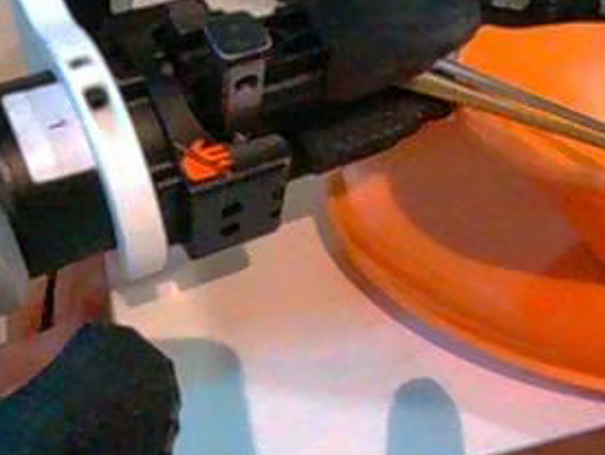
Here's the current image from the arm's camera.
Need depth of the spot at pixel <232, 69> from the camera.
0.206 m

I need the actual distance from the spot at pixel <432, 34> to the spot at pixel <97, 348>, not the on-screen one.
0.166 m

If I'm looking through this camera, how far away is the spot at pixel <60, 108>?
0.210 m

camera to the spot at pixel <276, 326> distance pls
0.265 m

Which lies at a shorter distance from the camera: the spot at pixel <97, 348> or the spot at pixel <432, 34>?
the spot at pixel <97, 348>

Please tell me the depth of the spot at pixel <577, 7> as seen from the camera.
0.540 m

